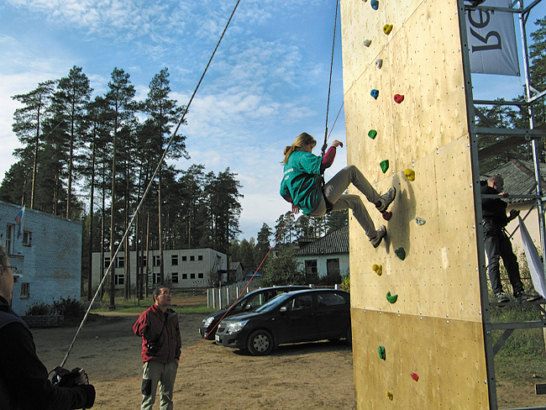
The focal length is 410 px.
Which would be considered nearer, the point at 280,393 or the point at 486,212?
the point at 486,212

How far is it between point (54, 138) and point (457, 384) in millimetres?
37550

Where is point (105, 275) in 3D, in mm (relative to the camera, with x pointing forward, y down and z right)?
(3957, 678, -1600)

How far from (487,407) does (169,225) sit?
6739 cm

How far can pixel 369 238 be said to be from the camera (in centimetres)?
498

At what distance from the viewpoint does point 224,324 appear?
11438mm

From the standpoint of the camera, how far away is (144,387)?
199 inches

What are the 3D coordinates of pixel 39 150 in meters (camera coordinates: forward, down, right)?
(36.69, -4.80, -20.64)

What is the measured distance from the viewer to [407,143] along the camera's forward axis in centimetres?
436

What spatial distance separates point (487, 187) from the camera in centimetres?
417

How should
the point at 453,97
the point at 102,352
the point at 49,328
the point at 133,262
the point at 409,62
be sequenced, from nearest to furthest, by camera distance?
the point at 453,97 < the point at 409,62 < the point at 102,352 < the point at 49,328 < the point at 133,262

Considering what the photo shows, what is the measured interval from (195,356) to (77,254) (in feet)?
68.0

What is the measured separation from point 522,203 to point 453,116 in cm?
1512

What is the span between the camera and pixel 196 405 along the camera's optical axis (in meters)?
6.92

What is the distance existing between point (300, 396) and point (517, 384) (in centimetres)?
379

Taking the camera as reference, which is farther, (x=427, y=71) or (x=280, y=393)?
(x=280, y=393)

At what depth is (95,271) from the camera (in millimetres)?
65938

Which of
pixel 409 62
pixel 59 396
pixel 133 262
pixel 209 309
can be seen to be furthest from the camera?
pixel 133 262

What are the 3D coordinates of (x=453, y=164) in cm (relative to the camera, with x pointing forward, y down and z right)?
(352, -35, 153)

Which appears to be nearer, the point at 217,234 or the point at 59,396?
the point at 59,396

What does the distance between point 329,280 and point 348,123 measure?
3360 centimetres

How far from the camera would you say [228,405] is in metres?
6.86

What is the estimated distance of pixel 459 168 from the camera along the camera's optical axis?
3.42m
